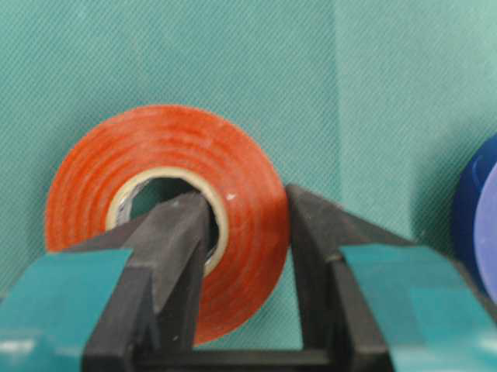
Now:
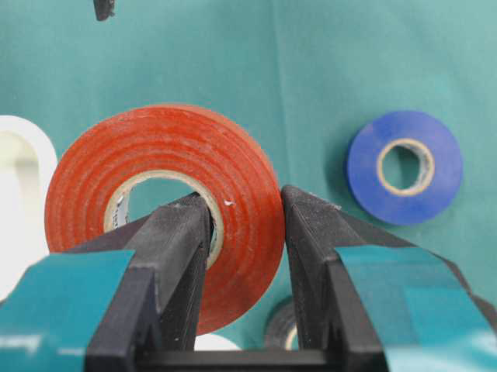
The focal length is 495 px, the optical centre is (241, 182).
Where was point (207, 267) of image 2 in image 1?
moved
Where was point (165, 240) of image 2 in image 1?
on the gripper
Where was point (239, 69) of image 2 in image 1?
out of view
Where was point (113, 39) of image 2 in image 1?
out of view
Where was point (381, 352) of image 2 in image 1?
on the gripper
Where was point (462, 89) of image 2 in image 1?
out of view
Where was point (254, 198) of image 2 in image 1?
moved
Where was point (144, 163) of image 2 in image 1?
moved
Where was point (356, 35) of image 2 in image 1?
out of view
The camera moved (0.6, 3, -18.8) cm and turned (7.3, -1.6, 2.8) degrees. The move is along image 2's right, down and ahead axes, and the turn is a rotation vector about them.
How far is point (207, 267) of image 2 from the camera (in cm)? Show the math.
Match in image 1: it moved, so can't triangulate
Depth by eye: about 14.8 cm
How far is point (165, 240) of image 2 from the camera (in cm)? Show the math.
Match in image 1: it moves with the camera, so can't triangulate
Depth by eye: about 10.3 cm
